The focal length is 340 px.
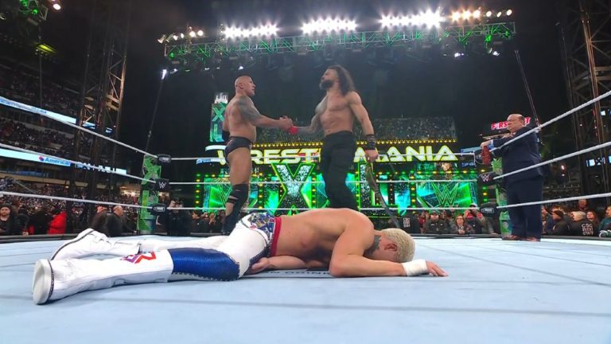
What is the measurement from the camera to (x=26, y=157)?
15.0 m

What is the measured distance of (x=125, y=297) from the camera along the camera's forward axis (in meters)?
0.96

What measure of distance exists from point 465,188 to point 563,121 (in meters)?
4.94

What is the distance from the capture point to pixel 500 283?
3.85 ft

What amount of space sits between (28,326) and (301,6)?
8.89m

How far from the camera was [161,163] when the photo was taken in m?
3.67

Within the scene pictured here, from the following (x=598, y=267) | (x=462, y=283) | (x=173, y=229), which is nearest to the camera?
(x=462, y=283)

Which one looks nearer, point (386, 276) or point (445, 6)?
point (386, 276)

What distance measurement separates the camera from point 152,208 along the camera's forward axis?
376 centimetres

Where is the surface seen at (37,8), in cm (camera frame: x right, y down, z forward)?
(-583, -356, 735)

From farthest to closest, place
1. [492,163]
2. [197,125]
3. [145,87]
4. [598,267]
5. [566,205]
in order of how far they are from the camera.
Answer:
[197,125] > [145,87] > [566,205] > [492,163] > [598,267]

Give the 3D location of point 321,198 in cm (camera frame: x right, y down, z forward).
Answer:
(52, 89, 1127)

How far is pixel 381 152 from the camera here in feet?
41.4

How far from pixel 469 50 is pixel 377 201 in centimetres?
519

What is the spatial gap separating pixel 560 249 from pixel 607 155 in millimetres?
4732

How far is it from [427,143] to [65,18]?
42.4 ft

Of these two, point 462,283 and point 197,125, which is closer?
point 462,283

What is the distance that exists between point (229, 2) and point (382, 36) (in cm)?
396

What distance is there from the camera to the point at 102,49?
24.7ft

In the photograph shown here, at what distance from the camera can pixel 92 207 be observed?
605 cm

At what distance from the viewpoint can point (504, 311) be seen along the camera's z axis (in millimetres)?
813

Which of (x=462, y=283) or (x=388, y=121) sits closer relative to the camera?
(x=462, y=283)

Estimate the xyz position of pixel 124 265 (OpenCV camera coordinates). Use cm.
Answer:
(-58, 30, 109)
